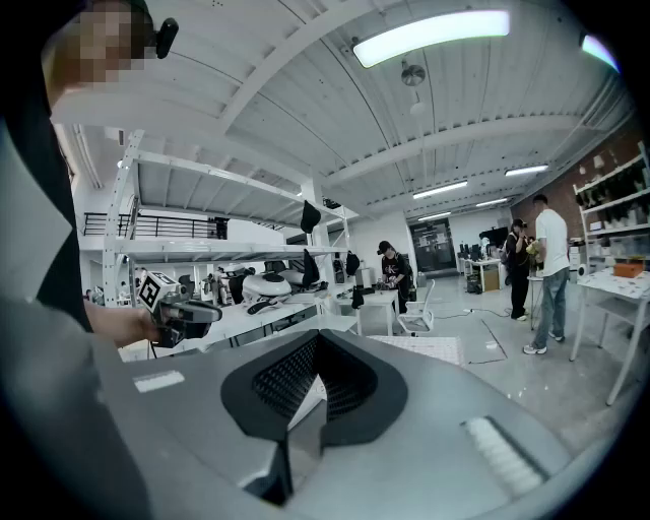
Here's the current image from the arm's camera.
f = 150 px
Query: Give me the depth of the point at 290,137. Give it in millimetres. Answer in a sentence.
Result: Seen from the camera, the point at 290,137 lies at a depth of 1647 mm.
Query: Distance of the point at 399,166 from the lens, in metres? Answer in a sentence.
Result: The camera is separated from the point at 399,166 by 2.375 m.
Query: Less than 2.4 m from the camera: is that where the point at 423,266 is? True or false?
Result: false
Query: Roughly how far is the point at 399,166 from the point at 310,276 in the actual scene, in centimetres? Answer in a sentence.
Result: From the point at 399,166 to the point at 310,276 it is 264.2 cm.
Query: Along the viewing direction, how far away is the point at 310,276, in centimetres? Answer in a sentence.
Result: Along the camera's viewing axis, the point at 310,276 is 108.8 cm out.
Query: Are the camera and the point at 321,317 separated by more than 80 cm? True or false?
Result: true
